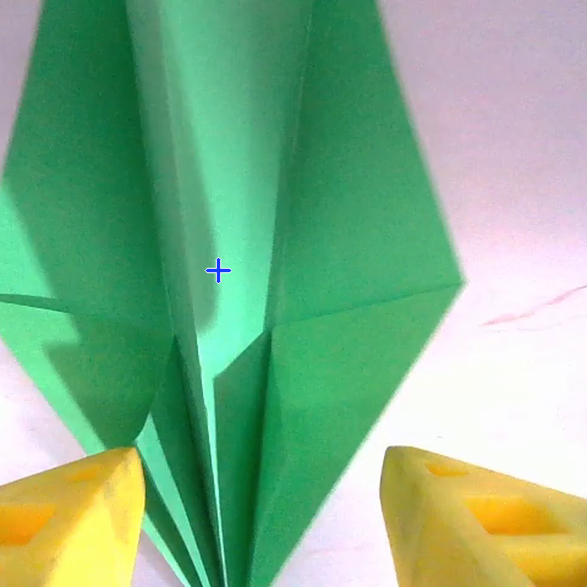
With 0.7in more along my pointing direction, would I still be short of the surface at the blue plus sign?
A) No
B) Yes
B
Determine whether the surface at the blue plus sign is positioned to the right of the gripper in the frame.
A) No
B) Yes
A
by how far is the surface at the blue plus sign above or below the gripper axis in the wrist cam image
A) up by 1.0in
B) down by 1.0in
A
